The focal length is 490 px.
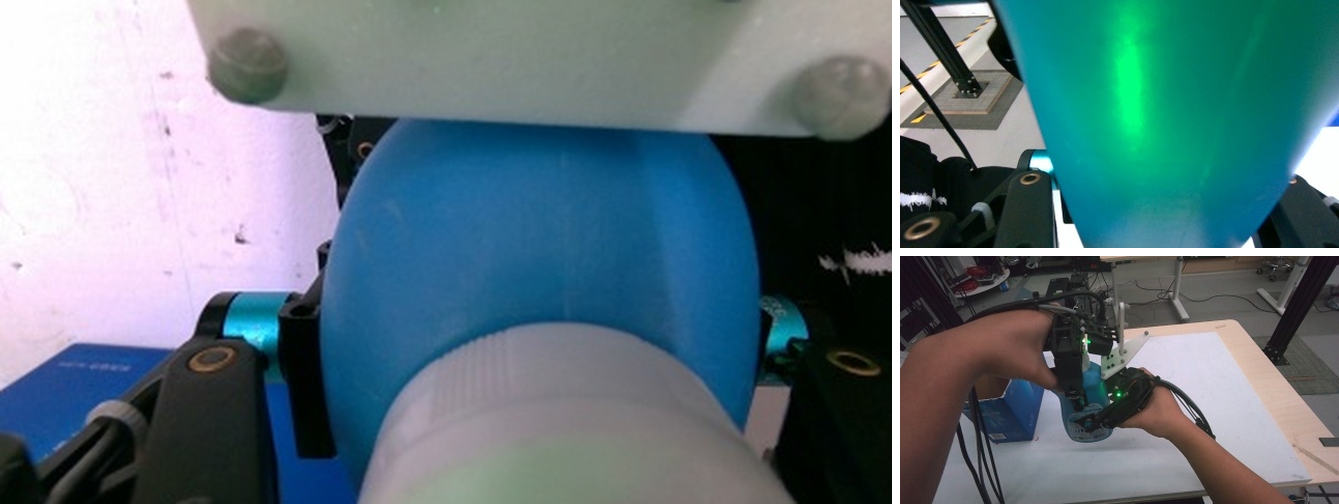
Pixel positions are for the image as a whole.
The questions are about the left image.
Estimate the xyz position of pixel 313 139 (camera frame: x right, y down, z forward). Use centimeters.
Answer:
(-7.9, -6.7, 29.4)

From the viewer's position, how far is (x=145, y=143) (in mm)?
299

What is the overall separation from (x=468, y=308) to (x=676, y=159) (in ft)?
0.136

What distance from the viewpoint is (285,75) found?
6.1 cm

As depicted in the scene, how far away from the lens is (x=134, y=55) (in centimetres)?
28.2

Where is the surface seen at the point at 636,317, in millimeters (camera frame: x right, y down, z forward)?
(29, 10, 75)

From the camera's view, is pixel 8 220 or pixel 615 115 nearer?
pixel 615 115

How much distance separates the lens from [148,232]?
31.8 centimetres

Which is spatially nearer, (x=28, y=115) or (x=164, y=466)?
(x=164, y=466)

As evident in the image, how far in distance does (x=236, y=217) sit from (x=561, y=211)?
0.282m

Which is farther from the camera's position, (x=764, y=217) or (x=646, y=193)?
(x=764, y=217)

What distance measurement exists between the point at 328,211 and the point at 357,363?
0.238 meters

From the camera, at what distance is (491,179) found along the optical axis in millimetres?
76

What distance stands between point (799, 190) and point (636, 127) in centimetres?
34.6

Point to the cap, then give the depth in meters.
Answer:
(544, 436), 0.053 meters

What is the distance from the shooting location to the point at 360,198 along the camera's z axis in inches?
3.40

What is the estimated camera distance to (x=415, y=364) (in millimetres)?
78

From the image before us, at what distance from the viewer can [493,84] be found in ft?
0.202
